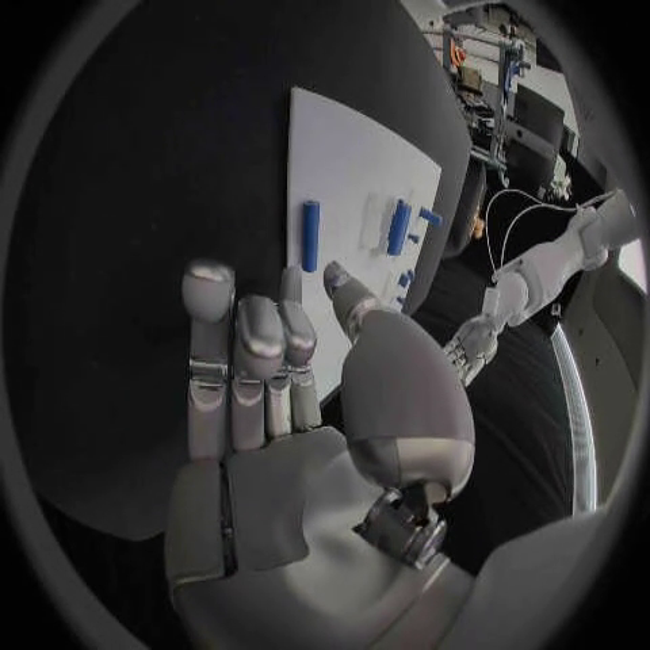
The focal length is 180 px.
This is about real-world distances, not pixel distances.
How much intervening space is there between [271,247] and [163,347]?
115mm

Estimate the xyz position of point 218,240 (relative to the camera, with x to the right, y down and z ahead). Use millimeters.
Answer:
(-74, -50, 117)

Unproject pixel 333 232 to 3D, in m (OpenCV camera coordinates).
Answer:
(0.015, -0.079, 0.186)

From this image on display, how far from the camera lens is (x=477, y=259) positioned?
2205mm

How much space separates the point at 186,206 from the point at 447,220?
2.364 ft

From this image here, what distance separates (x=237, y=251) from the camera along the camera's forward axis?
131 millimetres

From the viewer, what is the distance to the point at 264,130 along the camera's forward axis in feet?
0.320

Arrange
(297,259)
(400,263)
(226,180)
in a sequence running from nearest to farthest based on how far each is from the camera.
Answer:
(226,180)
(297,259)
(400,263)

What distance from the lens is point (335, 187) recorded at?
0.158 metres

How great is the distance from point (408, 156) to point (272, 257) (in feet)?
0.745

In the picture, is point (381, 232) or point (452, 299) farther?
point (452, 299)

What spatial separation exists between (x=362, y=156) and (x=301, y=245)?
10.2 cm

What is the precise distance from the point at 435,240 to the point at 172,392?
2.192ft

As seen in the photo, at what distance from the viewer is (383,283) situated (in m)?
0.329

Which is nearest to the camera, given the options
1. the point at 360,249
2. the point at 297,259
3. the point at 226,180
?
the point at 226,180

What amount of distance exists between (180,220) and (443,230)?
0.709m

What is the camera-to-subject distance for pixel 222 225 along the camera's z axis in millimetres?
113

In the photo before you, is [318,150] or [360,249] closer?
[318,150]

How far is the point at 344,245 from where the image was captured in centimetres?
20.8

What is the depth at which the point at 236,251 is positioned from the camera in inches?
5.13

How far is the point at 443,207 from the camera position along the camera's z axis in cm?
42.2

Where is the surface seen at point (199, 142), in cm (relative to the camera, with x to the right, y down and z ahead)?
(-7.3, -8.9, 7.6)

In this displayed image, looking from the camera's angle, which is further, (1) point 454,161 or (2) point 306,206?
(1) point 454,161
